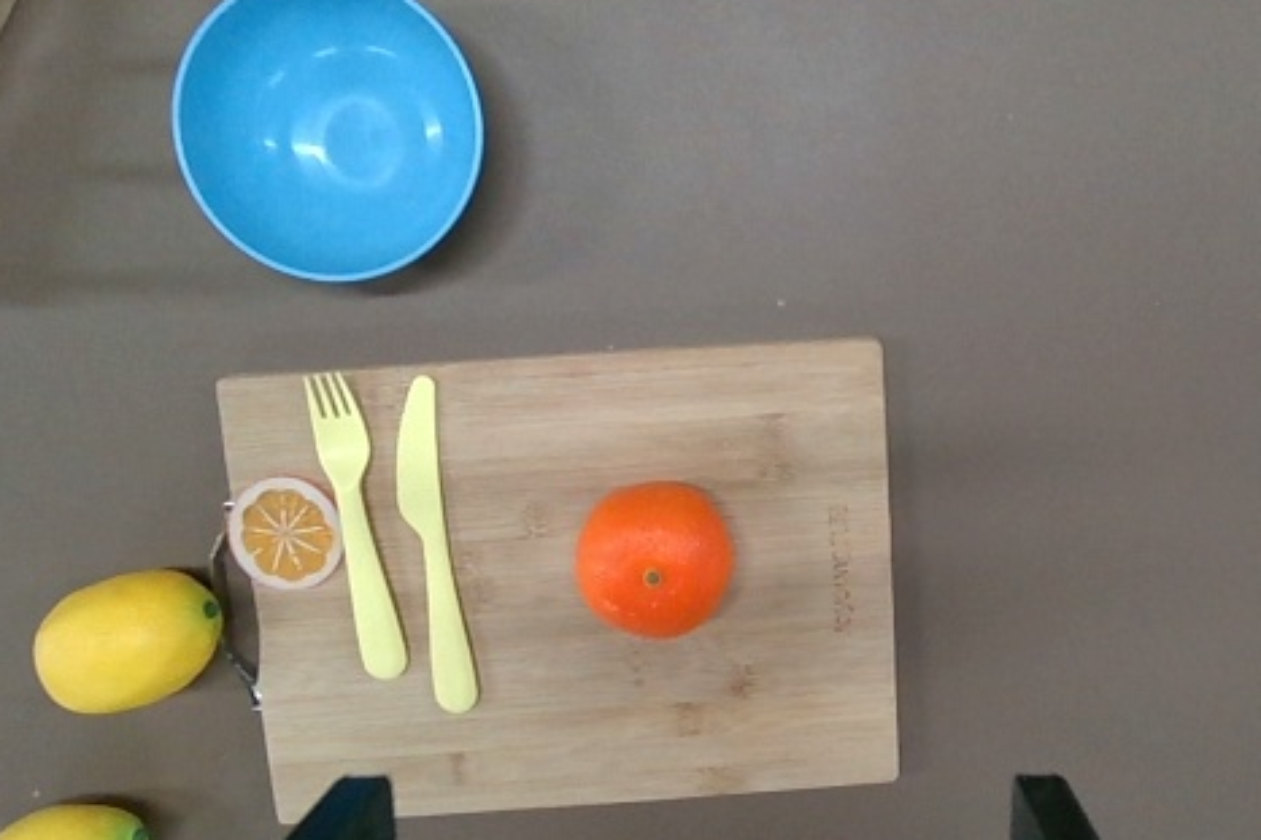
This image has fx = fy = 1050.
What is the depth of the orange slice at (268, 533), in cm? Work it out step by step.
Physical size ≈ 5.5 cm
Edges: (228, 533), (338, 533)
Apparent size = 338 − 228 = 110 px
Distance = focal length × physical size / apparent size = 1050 × 5.5 / 110 = 52.5 cm
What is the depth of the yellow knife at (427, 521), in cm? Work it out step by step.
Physical size ≈ 16.9 cm
Edges: (408, 389), (455, 712)
Apparent size = √((455 − 408)² + (712 − 389)²) = 326 px
Distance = focal length × physical size / apparent size = 1050 × 16.9 / 326 = 54.4 cm
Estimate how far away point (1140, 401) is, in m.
0.547
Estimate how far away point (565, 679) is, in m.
0.542
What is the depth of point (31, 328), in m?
0.517
